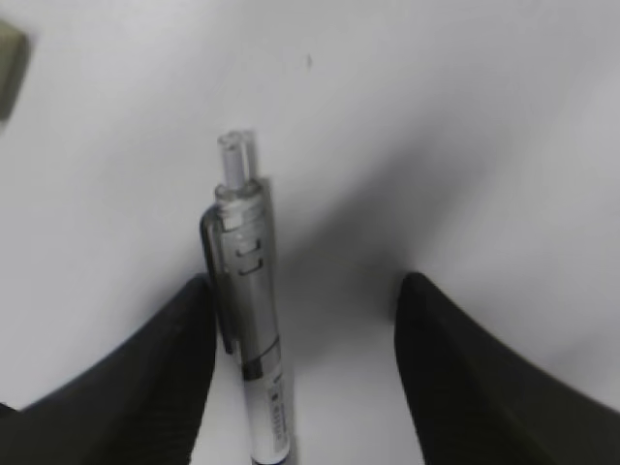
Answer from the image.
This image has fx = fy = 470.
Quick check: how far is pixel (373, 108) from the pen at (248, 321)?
around 2.2 in
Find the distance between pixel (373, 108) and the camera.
around 3.9 in
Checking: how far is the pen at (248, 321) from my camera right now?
around 4.5 in
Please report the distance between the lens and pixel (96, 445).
around 2.3 in
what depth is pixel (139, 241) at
around 4.5 in
